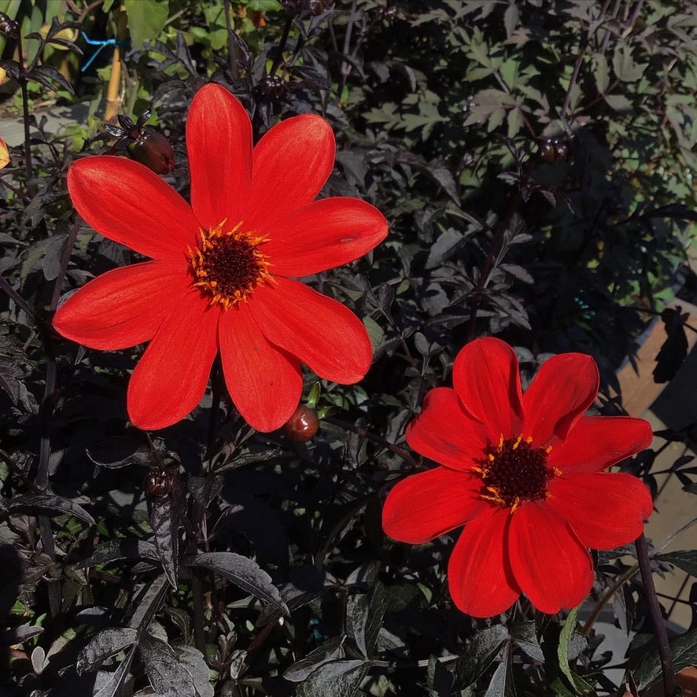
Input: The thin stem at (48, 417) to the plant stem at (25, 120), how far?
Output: 5.4 in
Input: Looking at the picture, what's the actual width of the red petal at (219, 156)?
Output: 0.7 in
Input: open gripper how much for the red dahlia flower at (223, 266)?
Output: 3.8 in
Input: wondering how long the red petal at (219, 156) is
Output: 1.6 in
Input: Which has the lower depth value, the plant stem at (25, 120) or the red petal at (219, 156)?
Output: The red petal
